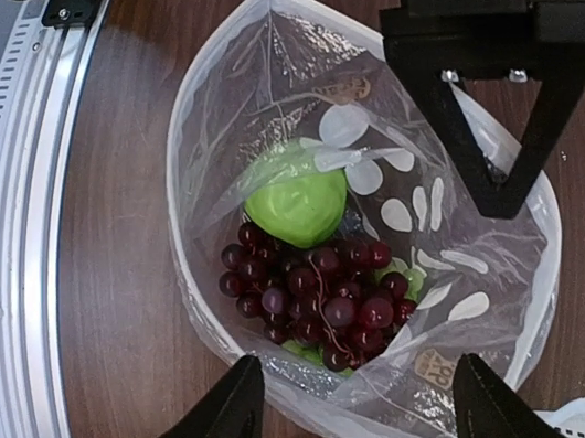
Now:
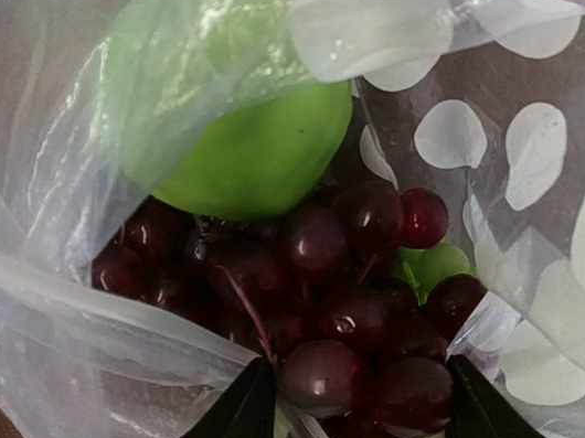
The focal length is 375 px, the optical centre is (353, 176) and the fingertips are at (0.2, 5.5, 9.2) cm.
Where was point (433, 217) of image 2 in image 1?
[384, 253]
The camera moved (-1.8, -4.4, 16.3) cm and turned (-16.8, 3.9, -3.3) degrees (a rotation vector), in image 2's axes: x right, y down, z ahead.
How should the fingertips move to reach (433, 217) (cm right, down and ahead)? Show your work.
Same point in image 1: (384, 253)
Lens distortion: small
Without the rotation = (384, 253) rotated by (16.8, -3.9, 3.3) degrees = (357, 143)
Disparity in x = 357 - 433 = -76 px
Pixels from centre = 357 - 353 = 4 px
Depth = (focal length × move right - pixels from centre × move ahead) / disparity = (375 × (-1.8) - 4 × 16.3) / (-76) = (-675 - 65.2) / (-76) = -740.2 / (-76) = 9.7 cm
Right of the camera = (x - centre x) × depth / focal length = (433 - 353) × 9.7 / 375 = 2.1 cm
Down from the camera = (y - centre y) × depth / focal length = (217 - 176) × 9.7 / 375 = 1.1 cm
Offset = (right, down, depth) - fingertips = (2.1, 1.1, 9.7) - (0.2, 5.5, 9.2) = (1.9, -4.4, 0.5) cm
If I closed now, would that point be between the fingertips? no
